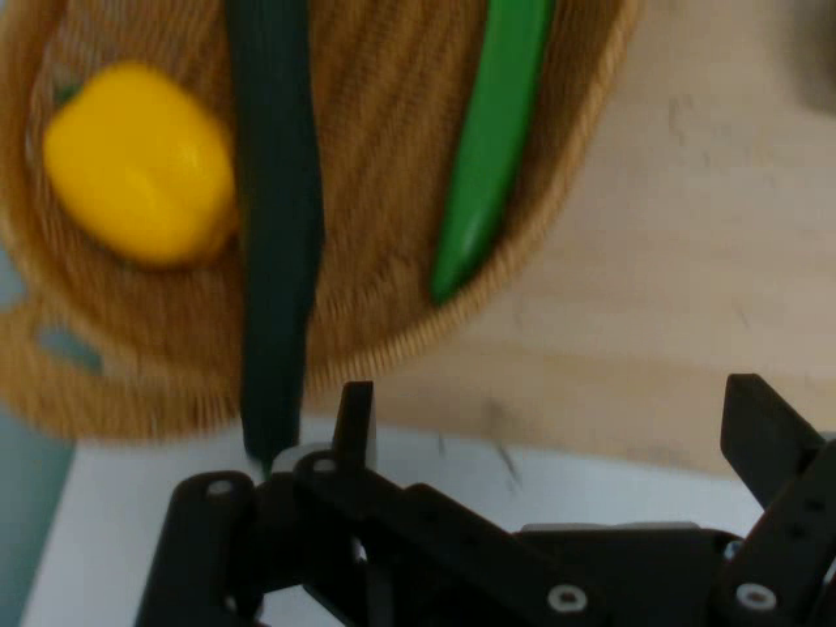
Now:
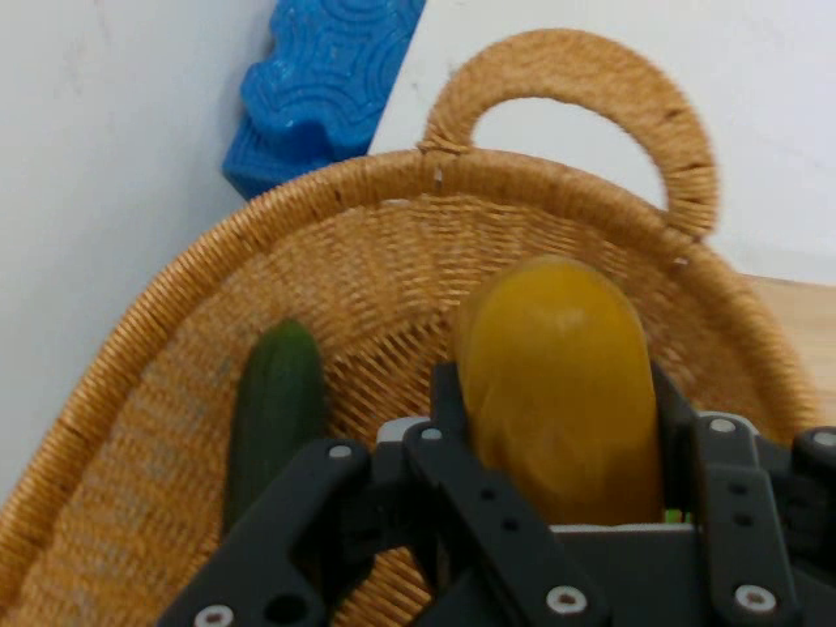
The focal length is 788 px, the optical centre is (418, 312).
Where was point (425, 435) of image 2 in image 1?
on the gripper
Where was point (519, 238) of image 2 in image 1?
out of view
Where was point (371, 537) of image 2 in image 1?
moved
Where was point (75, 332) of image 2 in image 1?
out of view
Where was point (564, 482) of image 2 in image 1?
out of view
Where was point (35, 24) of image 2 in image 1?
out of view
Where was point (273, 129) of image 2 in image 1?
out of view
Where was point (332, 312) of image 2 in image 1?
out of view
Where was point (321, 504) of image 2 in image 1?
on the gripper
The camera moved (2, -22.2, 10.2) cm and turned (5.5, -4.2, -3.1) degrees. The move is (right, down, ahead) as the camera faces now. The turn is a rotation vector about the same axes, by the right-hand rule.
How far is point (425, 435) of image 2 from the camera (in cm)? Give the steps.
Match in image 1: it moves with the camera, so can't triangulate
Depth ≈ 14.2 cm
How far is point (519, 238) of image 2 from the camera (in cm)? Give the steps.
Match in image 1: out of view, so can't triangulate
Depth ≈ 32.3 cm
